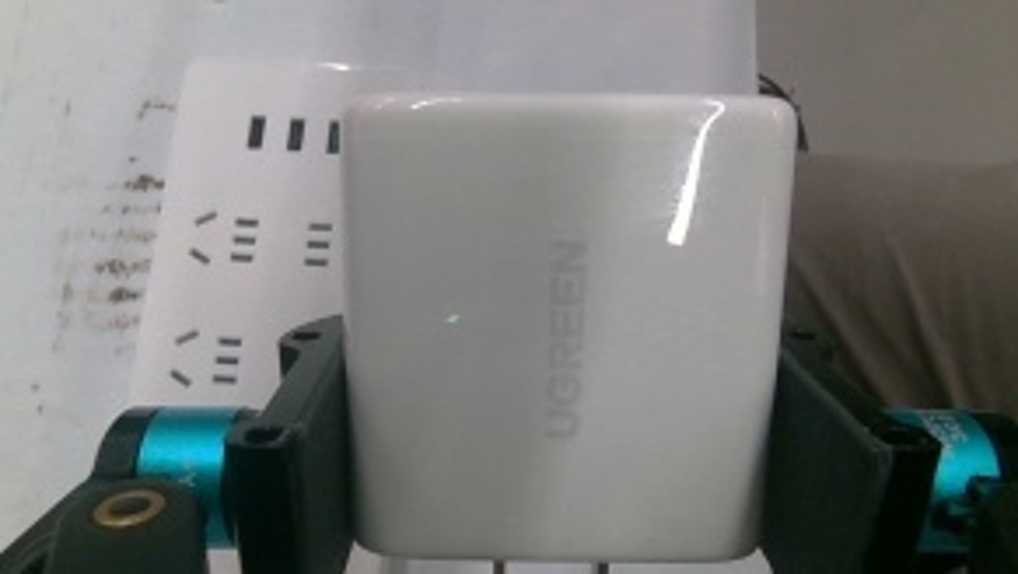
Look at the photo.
- Reading the objects left to right like words in a sentence, does the white charger block @ (x=568, y=218) come before or after the white power strip @ (x=250, y=243)?
= after
- Starting at the camera, which would the arm touch after the longer straight move, the white charger block @ (x=568, y=218) or the white power strip @ (x=250, y=243)?
= the white power strip
- If only the left half of the picture were kept, would the white power strip @ (x=250, y=243) be cropped out?
= no
